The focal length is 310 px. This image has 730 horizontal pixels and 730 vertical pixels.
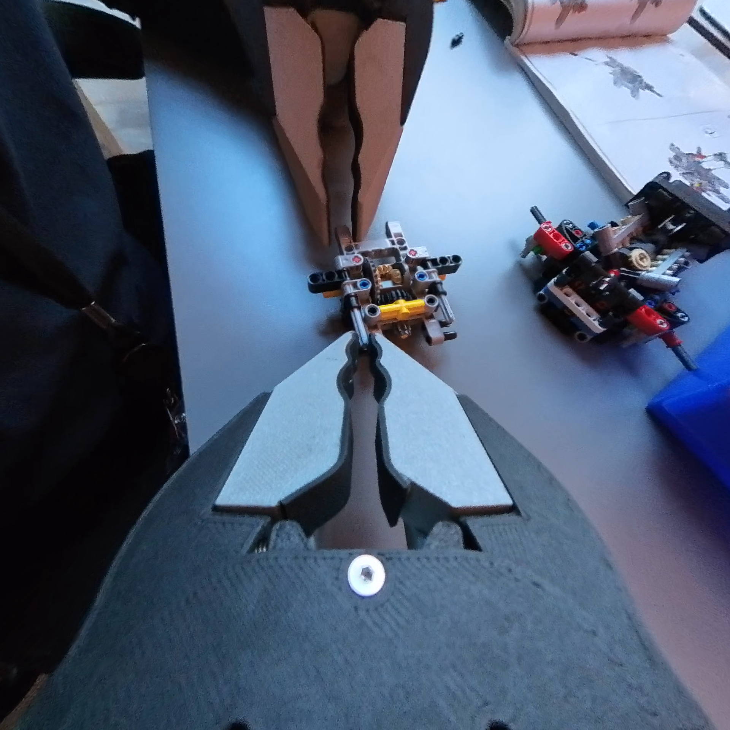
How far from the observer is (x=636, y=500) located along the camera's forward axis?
0.510 ft

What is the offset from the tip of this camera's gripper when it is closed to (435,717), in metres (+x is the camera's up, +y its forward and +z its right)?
(-0.057, -0.116, 0.009)

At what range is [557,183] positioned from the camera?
23.8 cm

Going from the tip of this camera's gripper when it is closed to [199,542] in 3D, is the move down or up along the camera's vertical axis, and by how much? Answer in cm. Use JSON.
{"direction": "down", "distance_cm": 4.7}

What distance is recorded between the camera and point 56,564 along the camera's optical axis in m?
0.199

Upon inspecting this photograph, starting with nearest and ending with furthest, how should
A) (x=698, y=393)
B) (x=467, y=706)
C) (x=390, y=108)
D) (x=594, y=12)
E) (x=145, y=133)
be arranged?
(x=467, y=706) → (x=698, y=393) → (x=390, y=108) → (x=594, y=12) → (x=145, y=133)

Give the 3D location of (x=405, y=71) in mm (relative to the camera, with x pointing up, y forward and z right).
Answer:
(146, 152, 20)

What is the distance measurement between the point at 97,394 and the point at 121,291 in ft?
0.221

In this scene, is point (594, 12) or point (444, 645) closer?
point (444, 645)

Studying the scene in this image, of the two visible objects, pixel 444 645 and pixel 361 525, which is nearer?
pixel 444 645

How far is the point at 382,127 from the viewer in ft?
0.519

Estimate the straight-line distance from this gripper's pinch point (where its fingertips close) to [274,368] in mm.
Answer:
53

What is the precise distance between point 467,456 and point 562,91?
1.198 feet

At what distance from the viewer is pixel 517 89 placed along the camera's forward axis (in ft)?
0.916

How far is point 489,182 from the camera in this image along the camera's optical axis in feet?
0.760

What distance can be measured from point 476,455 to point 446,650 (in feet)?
0.134

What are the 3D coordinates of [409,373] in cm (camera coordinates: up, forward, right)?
(-0.3, 10.5, 1.5)

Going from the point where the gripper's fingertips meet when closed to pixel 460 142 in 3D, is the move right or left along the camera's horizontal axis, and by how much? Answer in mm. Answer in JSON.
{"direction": "right", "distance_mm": 77}

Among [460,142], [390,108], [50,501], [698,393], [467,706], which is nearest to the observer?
[467,706]

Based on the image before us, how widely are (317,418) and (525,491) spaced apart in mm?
54

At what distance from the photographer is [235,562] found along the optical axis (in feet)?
0.168

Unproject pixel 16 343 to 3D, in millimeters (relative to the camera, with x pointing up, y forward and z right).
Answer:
(11, 150, -171)

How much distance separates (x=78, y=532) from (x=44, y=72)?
10.80 inches

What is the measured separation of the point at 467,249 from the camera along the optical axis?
20.6 centimetres

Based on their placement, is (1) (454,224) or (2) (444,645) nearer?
(2) (444,645)

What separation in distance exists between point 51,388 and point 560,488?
0.234m

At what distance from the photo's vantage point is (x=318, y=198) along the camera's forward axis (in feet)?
0.545
